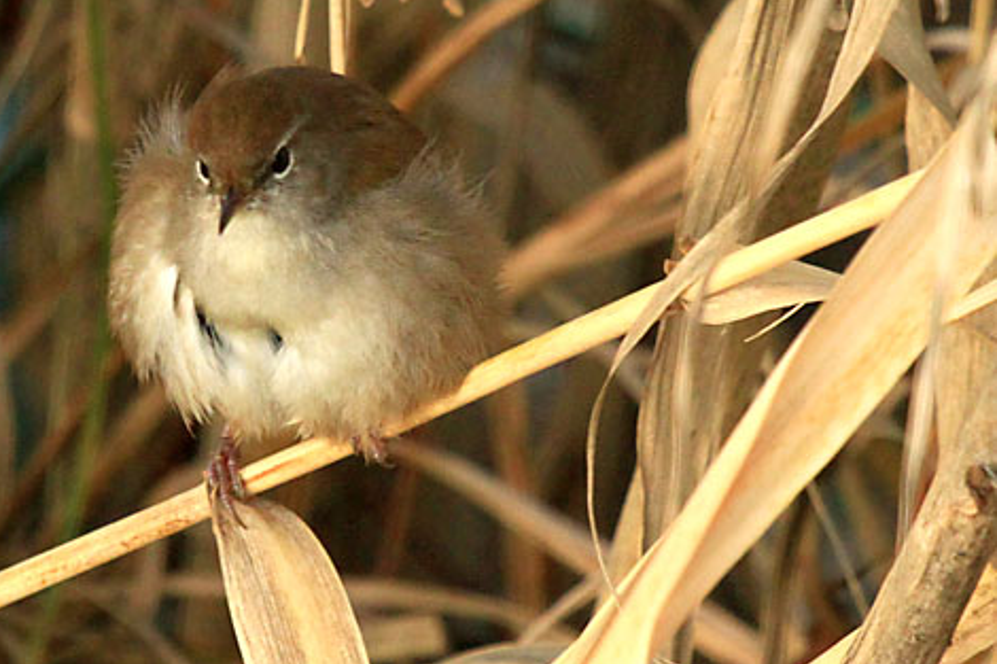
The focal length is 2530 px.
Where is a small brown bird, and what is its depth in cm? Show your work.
Position in the image: (298, 264)
Edges: (132, 158), (467, 370)
Span in the image = √((467 − 132)² + (370 − 158)²) = 396 px
Real span ≈ 7.6 cm
Distance = focal length × real span ÷ span in the image = 2530 × 7.6 ÷ 396 = 48.6 cm
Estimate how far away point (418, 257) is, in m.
0.48
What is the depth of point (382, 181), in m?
0.50
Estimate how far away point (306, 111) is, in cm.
49.0
